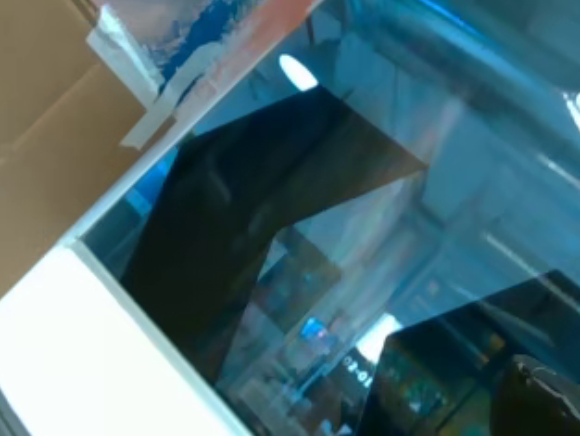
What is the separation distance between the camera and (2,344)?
828 mm

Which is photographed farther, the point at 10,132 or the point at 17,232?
the point at 17,232

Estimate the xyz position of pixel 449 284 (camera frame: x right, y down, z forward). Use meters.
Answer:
(0.210, 0.088, 0.841)

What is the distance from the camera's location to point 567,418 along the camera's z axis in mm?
81

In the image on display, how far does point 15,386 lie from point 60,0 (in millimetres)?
531

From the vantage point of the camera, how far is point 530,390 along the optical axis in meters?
0.092

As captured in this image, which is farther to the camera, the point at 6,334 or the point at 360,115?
the point at 360,115

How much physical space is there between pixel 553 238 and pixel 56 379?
2.488 feet

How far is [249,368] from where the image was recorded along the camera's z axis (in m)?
0.810

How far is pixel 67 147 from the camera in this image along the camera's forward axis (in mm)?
723

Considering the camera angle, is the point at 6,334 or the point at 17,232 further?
the point at 6,334

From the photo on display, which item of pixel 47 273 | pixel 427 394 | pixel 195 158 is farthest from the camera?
pixel 195 158

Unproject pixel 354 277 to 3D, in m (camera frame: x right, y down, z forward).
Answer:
(0.085, 0.079, 0.843)

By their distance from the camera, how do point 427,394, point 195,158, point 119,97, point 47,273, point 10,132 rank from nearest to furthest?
point 10,132 → point 119,97 → point 427,394 → point 47,273 → point 195,158

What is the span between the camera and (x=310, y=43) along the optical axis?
3.297ft

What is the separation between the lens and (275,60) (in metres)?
0.992

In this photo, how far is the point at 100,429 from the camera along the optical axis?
2.574ft

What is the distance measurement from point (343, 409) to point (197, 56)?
0.496m

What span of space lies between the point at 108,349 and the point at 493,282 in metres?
0.530

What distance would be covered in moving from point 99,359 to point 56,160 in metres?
0.283

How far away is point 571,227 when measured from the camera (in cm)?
97.0

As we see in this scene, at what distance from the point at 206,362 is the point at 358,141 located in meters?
0.394

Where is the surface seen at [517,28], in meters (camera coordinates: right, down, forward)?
(0.449, -0.377, 1.222)
